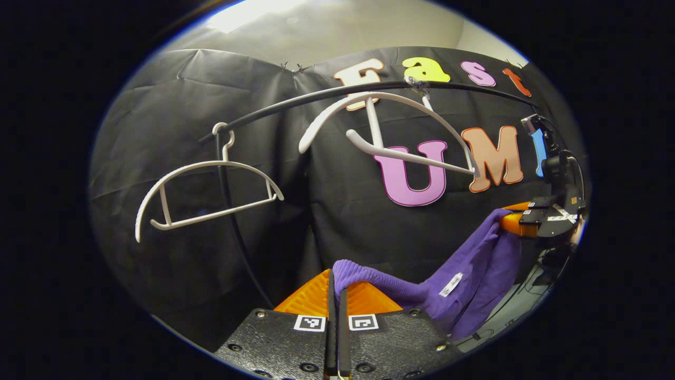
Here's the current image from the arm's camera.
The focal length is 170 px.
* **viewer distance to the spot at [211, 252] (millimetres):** 331
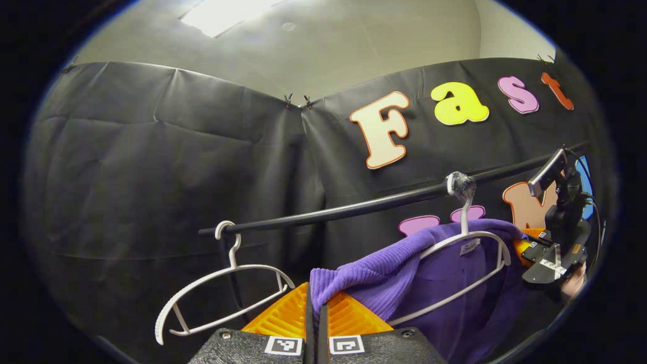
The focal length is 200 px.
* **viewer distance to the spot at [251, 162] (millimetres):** 606
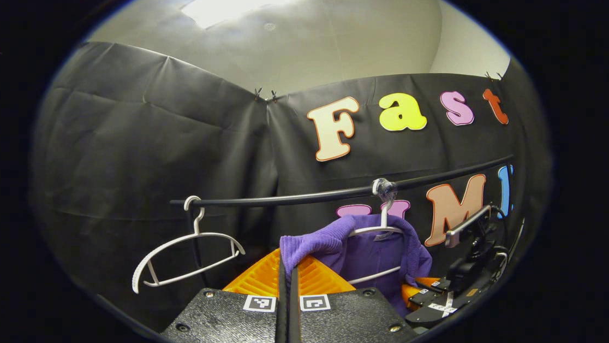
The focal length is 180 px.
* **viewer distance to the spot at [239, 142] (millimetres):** 691
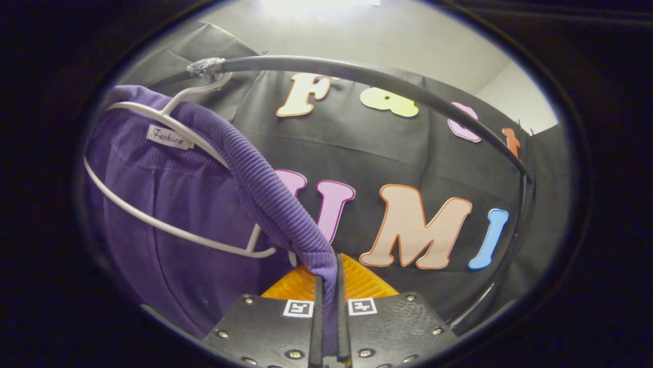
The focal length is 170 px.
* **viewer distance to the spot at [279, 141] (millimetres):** 544
